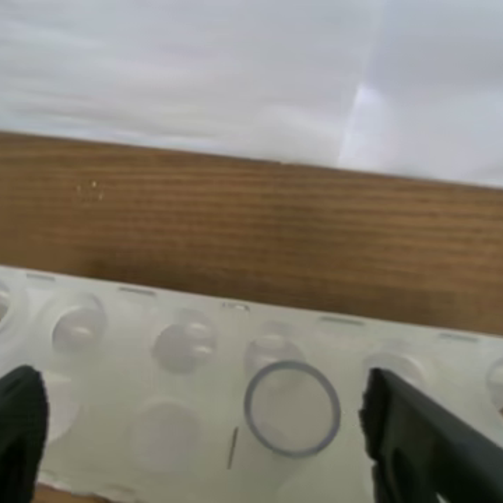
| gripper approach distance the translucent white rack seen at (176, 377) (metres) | 0.02 |
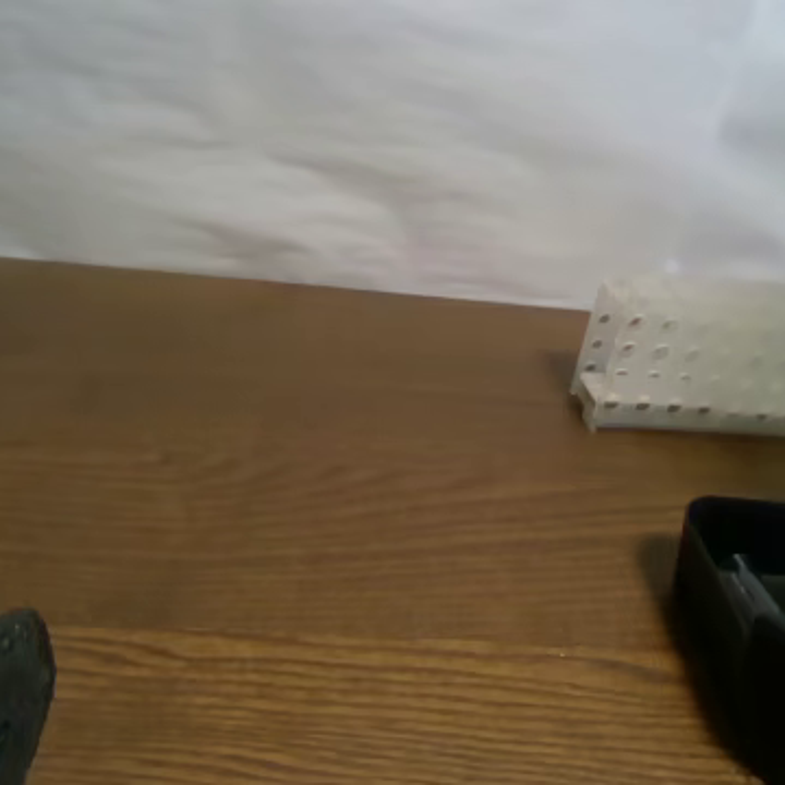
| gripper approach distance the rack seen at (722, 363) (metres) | 0.36 |
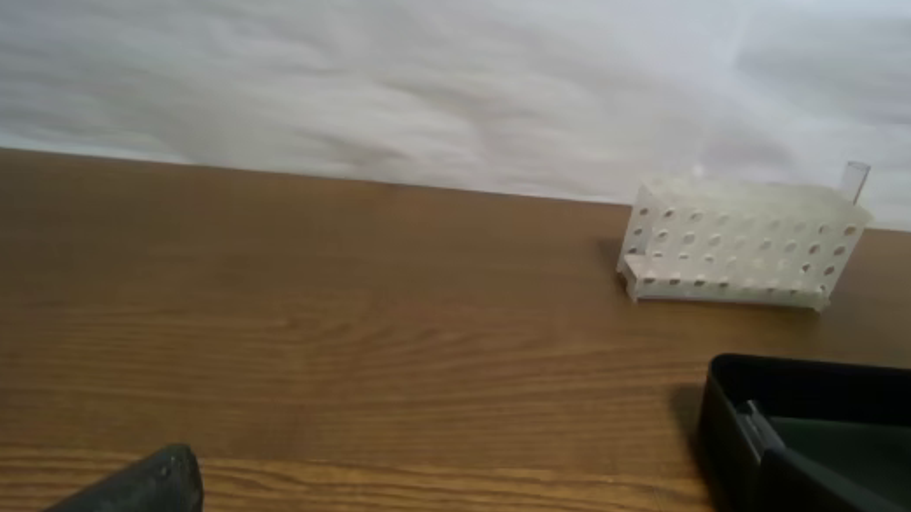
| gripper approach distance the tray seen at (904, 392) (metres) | 0.22 |
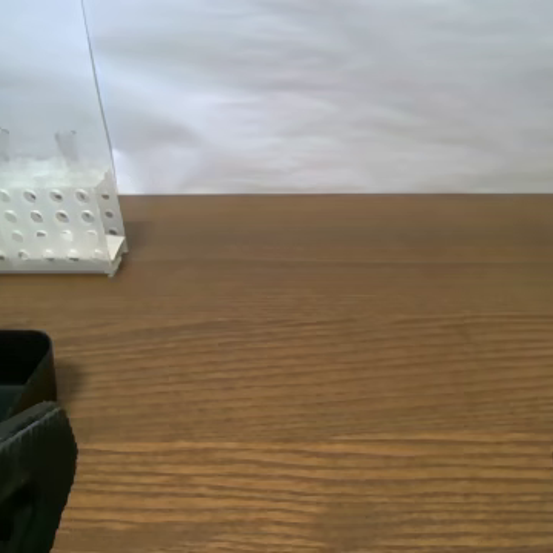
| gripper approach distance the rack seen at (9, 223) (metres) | 0.30 |
